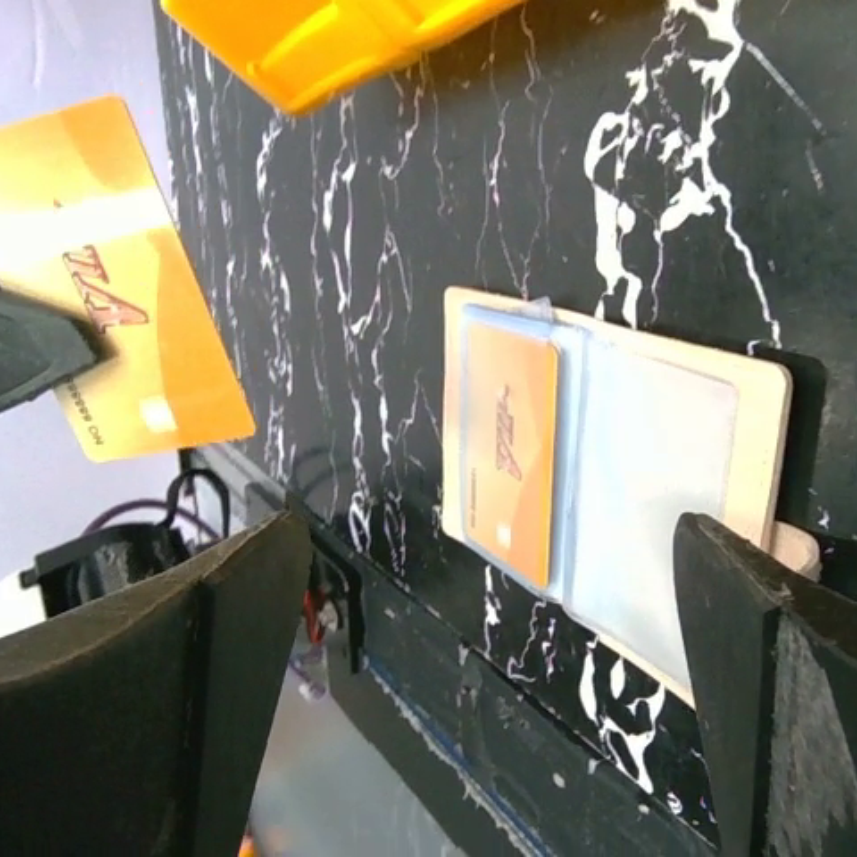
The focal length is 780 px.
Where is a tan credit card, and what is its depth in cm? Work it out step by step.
Position in the image: (49, 177)
Edge pixels: (26, 121), (160, 450)
Size in the image = √((160 − 26)² + (450 − 121)²) = 355 px
True size ≈ 8.4 cm
Distance from the camera = focal length × true size / size in the image = 780 × 8.4 / 355 = 18.5 cm
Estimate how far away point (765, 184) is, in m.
0.186
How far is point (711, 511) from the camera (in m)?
0.207
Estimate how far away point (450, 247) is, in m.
0.308
